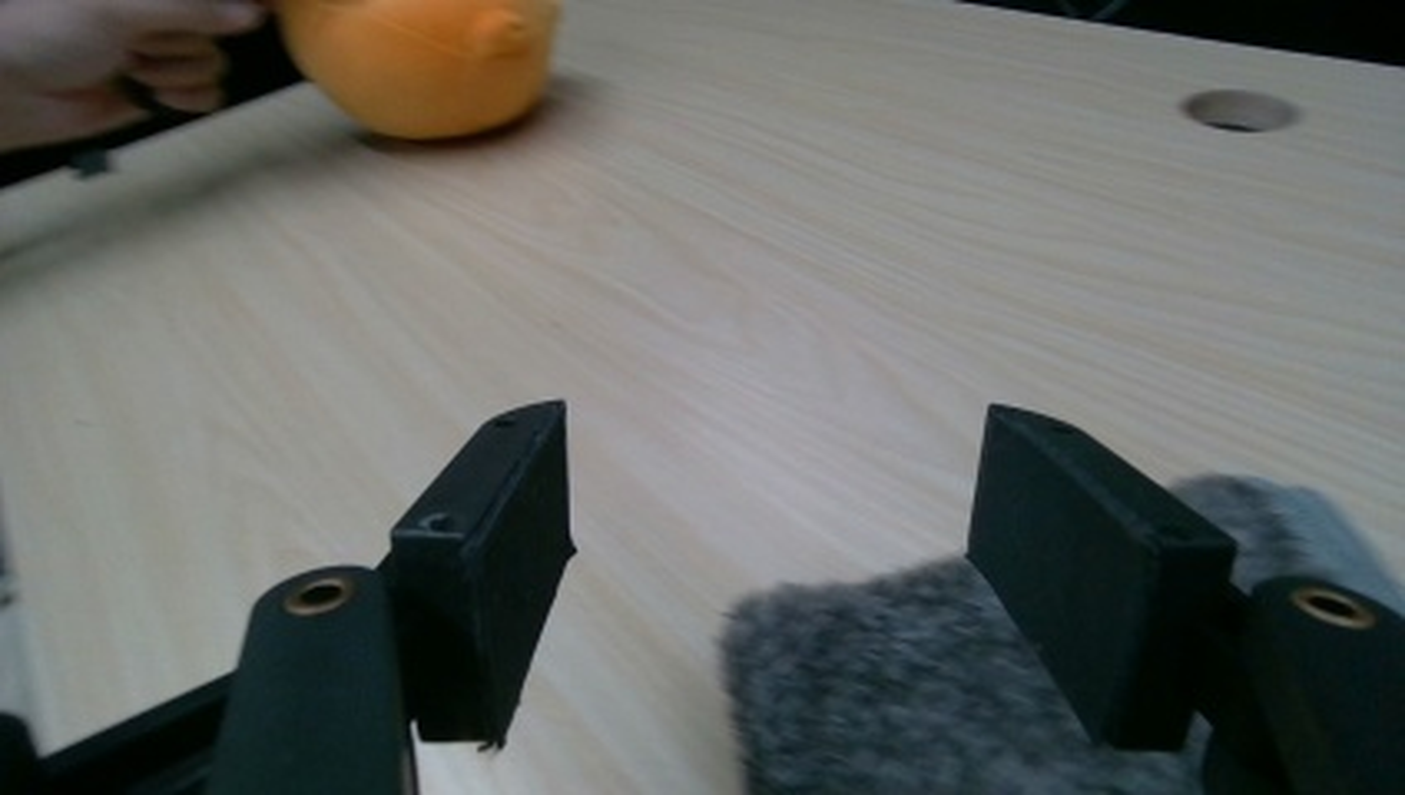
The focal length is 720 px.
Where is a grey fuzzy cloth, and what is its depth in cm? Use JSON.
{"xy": [889, 687], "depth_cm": 15.5}
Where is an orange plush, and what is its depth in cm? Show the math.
Position in the image: (425, 64)
Edge pixels: (299, 69), (548, 69)
Apparent size = 548 - 299 = 249 px
Physical size ≈ 13.8 cm
Depth = focal length × physical size / apparent size = 720 × 13.8 / 249 = 39.9 cm
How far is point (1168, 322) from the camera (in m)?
0.251
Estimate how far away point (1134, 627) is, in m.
0.070
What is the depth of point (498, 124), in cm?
43.5
